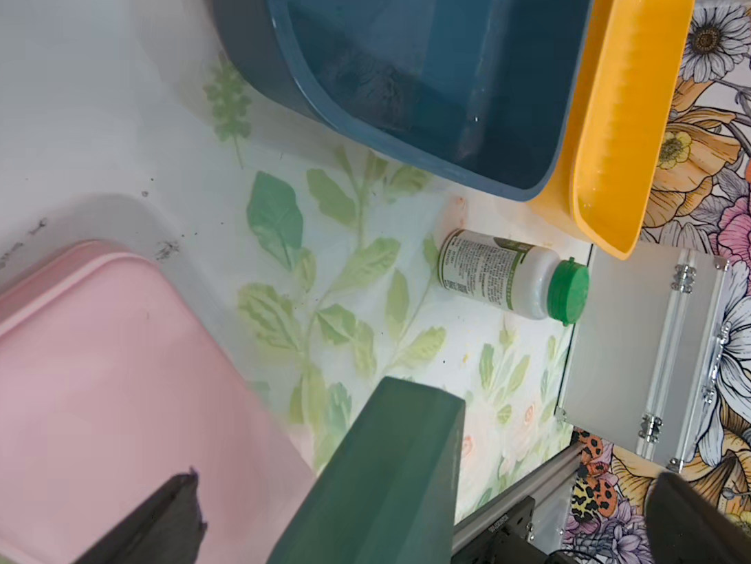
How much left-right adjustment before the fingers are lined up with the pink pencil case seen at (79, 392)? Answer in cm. 11.8 centimeters to the left
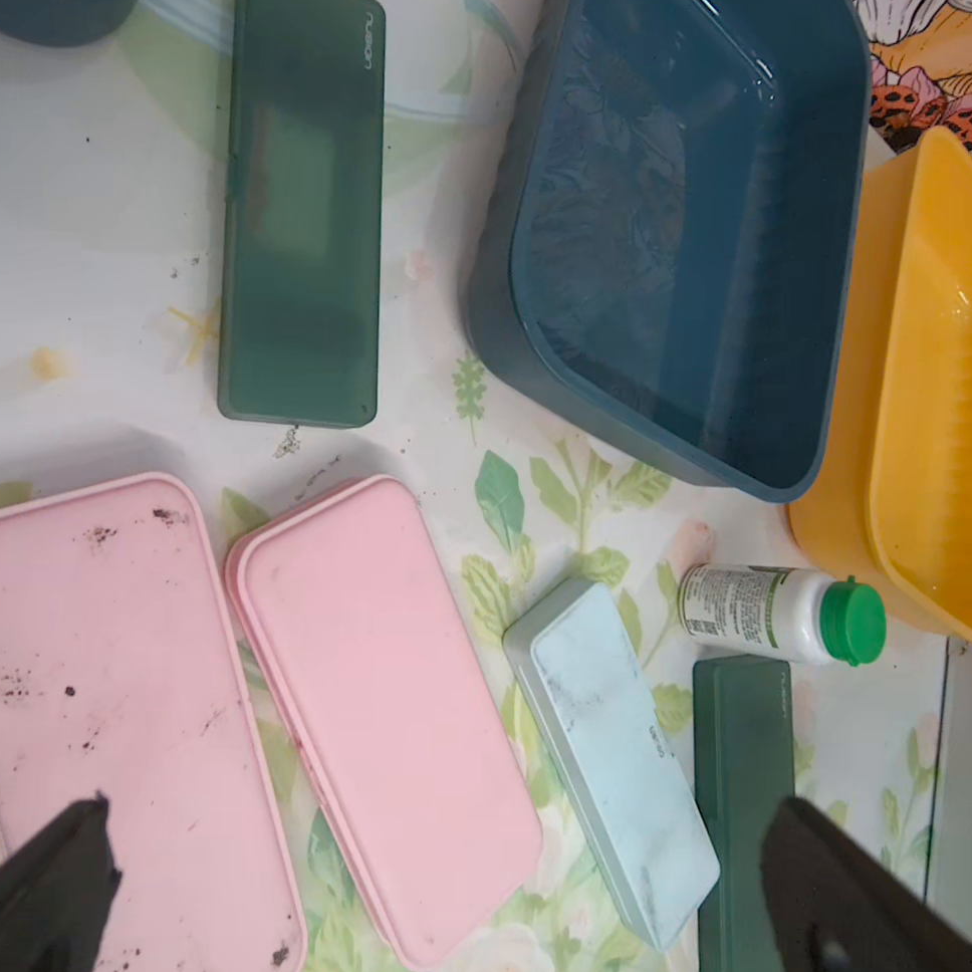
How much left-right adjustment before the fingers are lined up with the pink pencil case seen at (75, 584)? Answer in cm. 12.9 centimeters to the left
